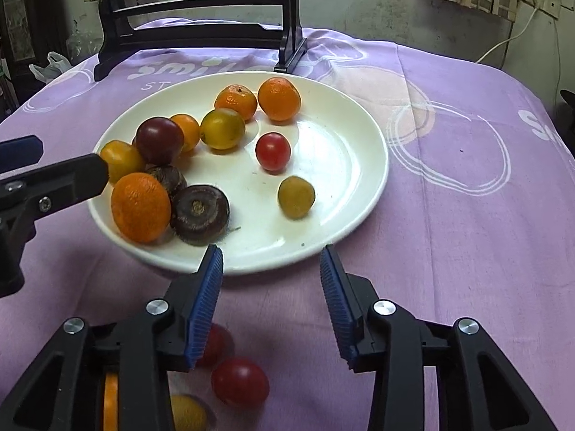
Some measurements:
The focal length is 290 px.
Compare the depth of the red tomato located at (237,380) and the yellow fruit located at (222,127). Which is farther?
yellow fruit

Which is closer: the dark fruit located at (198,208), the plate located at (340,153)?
dark fruit

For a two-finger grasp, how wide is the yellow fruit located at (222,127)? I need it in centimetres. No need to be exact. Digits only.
4

